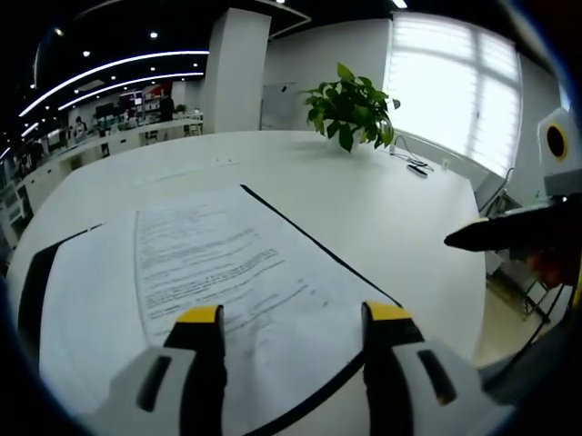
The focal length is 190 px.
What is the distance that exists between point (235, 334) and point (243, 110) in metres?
2.976

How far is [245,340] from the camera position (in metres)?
0.108

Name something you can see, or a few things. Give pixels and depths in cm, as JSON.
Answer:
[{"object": "printed page", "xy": [228, 263], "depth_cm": 16.8}]

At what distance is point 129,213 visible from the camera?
0.212 meters

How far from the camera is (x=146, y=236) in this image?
0.586 feet

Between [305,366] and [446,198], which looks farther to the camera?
[446,198]

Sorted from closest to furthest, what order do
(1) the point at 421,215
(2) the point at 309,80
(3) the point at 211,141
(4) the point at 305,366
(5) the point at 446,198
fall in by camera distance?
(4) the point at 305,366
(1) the point at 421,215
(5) the point at 446,198
(3) the point at 211,141
(2) the point at 309,80

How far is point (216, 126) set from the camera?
7.628 feet

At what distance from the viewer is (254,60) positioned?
6.772 ft

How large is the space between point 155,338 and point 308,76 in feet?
11.291

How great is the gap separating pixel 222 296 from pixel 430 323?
0.196m

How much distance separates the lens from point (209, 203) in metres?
0.257

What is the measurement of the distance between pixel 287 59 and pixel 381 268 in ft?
12.928

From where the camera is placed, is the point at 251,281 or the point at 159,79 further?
the point at 159,79

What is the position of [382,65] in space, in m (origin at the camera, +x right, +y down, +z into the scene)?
(1.124, -1.912, 1.637)

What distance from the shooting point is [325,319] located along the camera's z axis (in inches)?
5.04

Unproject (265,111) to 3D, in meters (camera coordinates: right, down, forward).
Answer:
(-0.536, -2.036, 3.234)

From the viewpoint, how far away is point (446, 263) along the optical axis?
0.679ft
